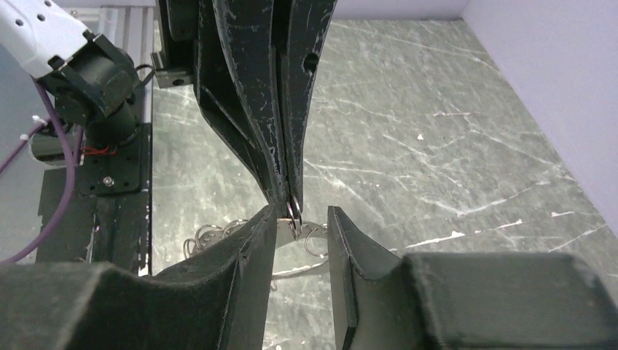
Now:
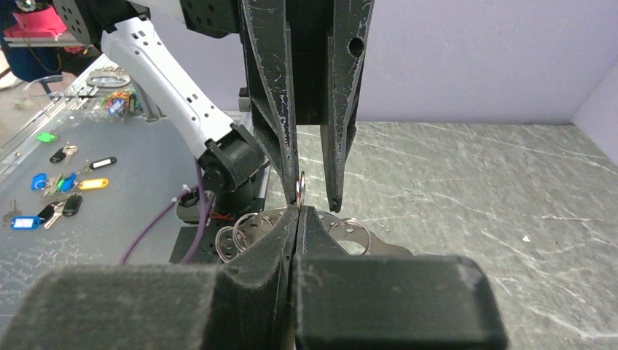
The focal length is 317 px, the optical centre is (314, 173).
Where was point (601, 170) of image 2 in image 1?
[481, 65]
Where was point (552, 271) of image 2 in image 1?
[439, 164]
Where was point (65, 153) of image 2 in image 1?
out of view
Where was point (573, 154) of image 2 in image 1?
[461, 50]
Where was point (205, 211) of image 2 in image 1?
[74, 148]
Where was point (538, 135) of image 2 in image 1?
[433, 31]
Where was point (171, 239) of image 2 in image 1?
[34, 187]
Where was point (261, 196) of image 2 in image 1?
[147, 120]
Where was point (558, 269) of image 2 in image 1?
[444, 161]
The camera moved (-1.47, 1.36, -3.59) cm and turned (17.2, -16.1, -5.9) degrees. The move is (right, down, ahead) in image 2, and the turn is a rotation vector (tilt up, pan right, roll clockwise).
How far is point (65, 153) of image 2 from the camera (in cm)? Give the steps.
Match in image 1: out of view, so can't triangulate
Depth ≈ 64.1 cm
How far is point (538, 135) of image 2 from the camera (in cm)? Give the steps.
Match in image 1: (433, 31)
Lens distortion: small
Without the rotation = (433, 31) rotated by (-17.2, 16.1, 5.9) degrees = (545, 140)
Parallax in x = 545 − 538 = 7 px, too small to triangulate
Depth ≈ 70.9 cm
